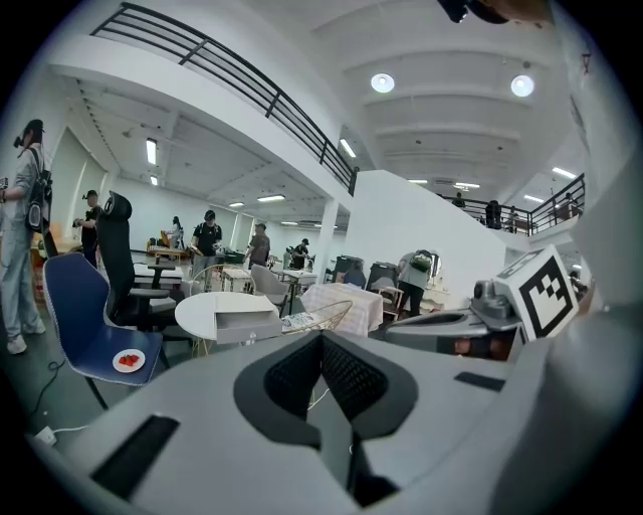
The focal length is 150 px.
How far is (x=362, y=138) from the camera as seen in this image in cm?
412.2

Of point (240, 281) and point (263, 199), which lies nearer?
point (240, 281)

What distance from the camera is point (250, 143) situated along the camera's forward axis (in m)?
1.738

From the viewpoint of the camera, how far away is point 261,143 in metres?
1.765

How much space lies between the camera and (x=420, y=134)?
3765mm

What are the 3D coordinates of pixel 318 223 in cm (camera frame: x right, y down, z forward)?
(-10.7, -132.3, 590.6)

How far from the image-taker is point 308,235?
6067mm

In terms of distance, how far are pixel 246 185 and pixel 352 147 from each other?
3.811 meters

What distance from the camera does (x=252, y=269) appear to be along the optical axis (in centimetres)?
143.2

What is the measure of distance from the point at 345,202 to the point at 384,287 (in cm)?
249.7

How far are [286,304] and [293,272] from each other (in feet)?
6.009

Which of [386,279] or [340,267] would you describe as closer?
[386,279]

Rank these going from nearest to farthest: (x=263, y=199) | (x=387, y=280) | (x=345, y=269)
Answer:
1. (x=387, y=280)
2. (x=345, y=269)
3. (x=263, y=199)

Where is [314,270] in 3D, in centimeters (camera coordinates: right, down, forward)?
(-16.1, 30.8, 359.5)

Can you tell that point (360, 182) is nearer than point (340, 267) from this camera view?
No

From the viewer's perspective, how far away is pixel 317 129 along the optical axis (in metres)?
2.740

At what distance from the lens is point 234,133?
4.941ft

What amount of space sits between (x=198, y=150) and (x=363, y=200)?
4201 millimetres

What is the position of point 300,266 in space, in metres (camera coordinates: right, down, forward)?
(-0.642, 0.274, 4.641)

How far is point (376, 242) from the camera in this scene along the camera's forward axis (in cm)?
373.4

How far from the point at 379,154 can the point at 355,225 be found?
3865mm

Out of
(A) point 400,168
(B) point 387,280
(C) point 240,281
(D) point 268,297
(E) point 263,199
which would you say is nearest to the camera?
(D) point 268,297

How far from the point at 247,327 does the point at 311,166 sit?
2.958m
